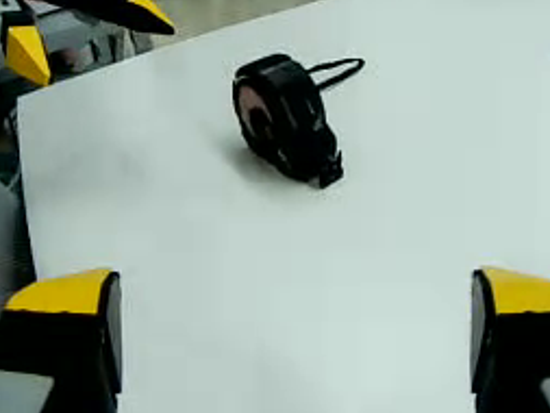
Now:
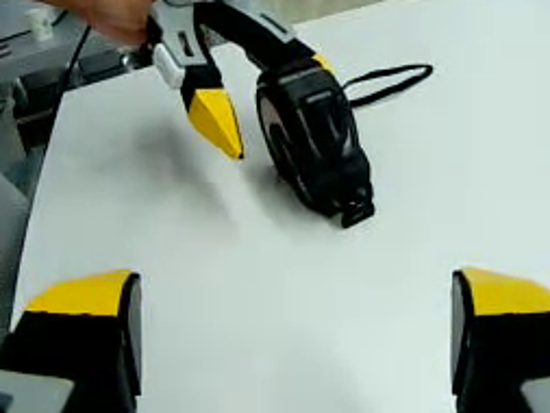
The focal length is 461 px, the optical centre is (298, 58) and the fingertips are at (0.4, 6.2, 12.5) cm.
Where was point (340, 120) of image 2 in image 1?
[313, 101]
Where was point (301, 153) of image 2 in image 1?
[281, 129]
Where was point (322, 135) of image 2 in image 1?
[301, 113]
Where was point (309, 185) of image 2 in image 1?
[290, 156]
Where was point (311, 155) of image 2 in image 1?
[291, 130]
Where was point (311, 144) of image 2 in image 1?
[292, 121]
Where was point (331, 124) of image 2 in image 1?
[308, 104]
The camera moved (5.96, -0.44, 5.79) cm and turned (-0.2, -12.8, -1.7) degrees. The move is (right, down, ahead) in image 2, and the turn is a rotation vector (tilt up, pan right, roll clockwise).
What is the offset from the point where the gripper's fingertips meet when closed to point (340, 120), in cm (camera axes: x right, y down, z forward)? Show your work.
In image 1: (313, 101)
Lens distortion: small
Without the rotation = (313, 101) rotated by (0.2, 12.8, 1.7) degrees = (417, 103)
Shift in x = 417 - 340 = 77 px
Pixels from centre = 417 - 298 = 119 px
Depth = (focal length * move right - pixels from centre * move ahead) / shift = (461 * 5.96 - 119 * 5.79) / 77 = (2747.56 - 689.01) / 77 = 2058.55 / 77 = 26.7 cm
Right of the camera = (x - centre x) * depth / focal length = (340 - 298) * 26.7 / 461 = 2.4 cm
Down from the camera = (y - centre y) * depth / focal length = (120 - 58) * 26.7 / 461 = 3.6 cm
From the fingertips = (right, down, depth) - fingertips = (2.4, 3.6, 26.7) - (0.4, 6.2, 12.5) = (2.0, -2.6, 14.2) cm
Between the fingers? no
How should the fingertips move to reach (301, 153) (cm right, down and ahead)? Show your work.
In image 1: (281, 129)
Lens distortion: small
Without the rotation = (281, 129) rotated by (0.2, 12.8, 1.7) degrees = (383, 130)
Shift in x = 383 - 301 = 82 px
Pixels from centre = 383 - 298 = 85 px
Depth = (focal length * move right - pixels from centre * move ahead) / shift = (461 * 5.96 - 85 * 5.79) / 82 = (2747.56 - 492.15) / 82 = 2255.41 / 82 = 27.5 cm
Right of the camera = (x - centre x) * depth / focal length = (301 - 298) * 27.5 / 461 = 0.2 cm
Down from the camera = (y - centre y) * depth / focal length = (153 - 58) * 27.5 / 461 = 5.7 cm
From the fingertips = (right, down, depth) - fingertips = (0.2, 5.7, 27.5) - (0.4, 6.2, 12.5) = (-0.2, -0.5, 15.0) cm
Between the fingers? no
